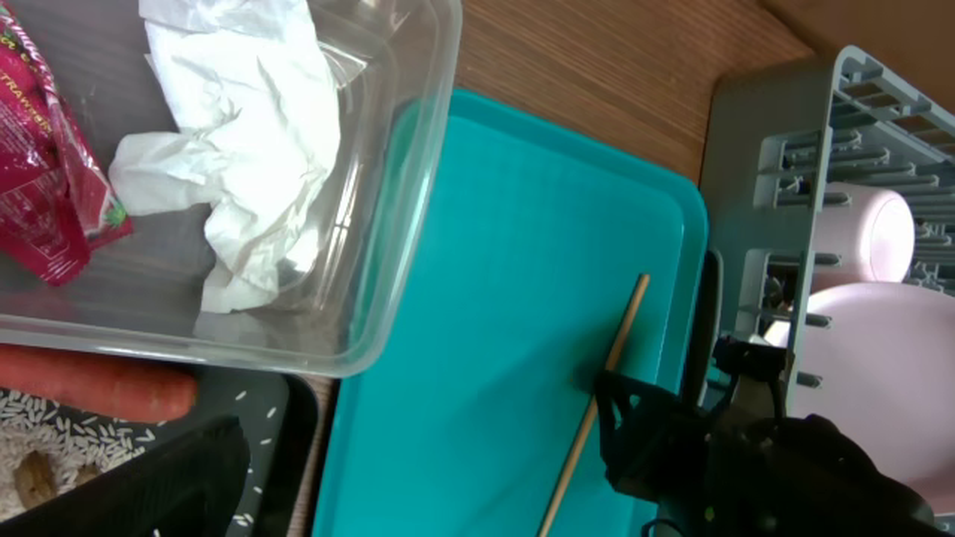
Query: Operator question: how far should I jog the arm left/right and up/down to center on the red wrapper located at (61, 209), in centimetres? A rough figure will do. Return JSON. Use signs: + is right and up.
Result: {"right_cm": -19, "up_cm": 0}
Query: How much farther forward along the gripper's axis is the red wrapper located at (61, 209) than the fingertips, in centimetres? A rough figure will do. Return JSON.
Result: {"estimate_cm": 13}
